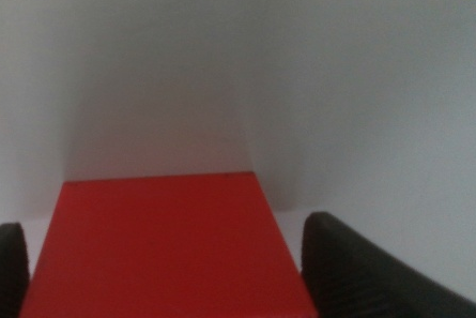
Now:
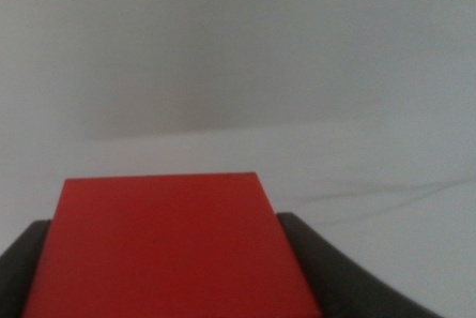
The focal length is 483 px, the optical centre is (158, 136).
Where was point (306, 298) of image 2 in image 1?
on the gripper
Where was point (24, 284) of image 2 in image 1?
on the gripper
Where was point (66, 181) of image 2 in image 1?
moved
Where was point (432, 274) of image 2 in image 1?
out of view
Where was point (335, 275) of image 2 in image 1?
on the gripper
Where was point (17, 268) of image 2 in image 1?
on the gripper
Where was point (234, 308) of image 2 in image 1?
on the gripper
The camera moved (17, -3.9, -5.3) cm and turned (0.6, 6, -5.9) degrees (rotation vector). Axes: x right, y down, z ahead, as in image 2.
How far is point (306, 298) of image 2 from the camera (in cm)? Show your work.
Same point in image 1: it moves with the camera, so can't triangulate
Estimated depth ≈ 9.1 cm
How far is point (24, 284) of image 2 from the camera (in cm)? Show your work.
Same point in image 1: it moves with the camera, so can't triangulate
Estimated depth ≈ 9.0 cm
